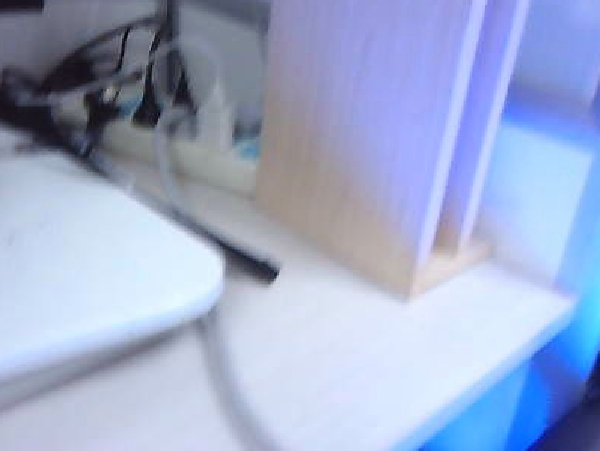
Tell me how far into the scene the spot at x=258, y=154 sits, measured from the camera. In cm, please.
66.0
At what distance from the camera does the spot at x=514, y=296 appear? In cm, please.
57.4
Range to the spot at x=541, y=73? In cm, please.
55.6
Is the spot at x=391, y=192 more distant from the camera than 20cm? True or false?
True
Say which is nearer to the lens: the spot at x=522, y=112 or the spot at x=85, y=448.
spot at x=85, y=448
If I'm looking through this camera, how far away is the spot at x=385, y=113? In cm, please.
52.8
How far is the spot at x=258, y=154 to the spot at x=541, y=73? In cm, please.
26.8
